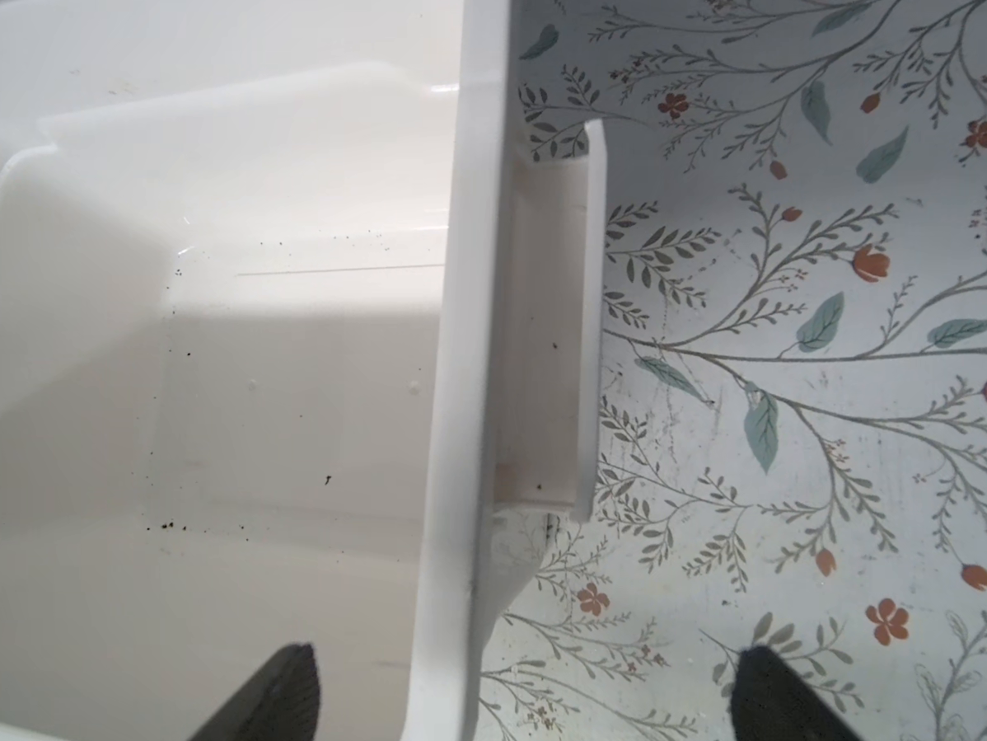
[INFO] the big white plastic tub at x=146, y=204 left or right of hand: left
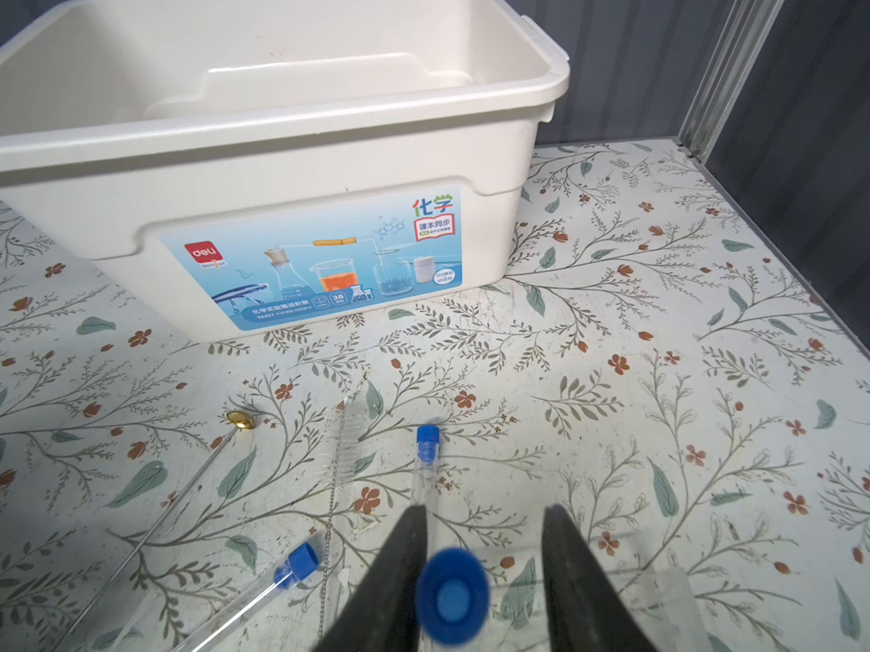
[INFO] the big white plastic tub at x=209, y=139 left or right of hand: left
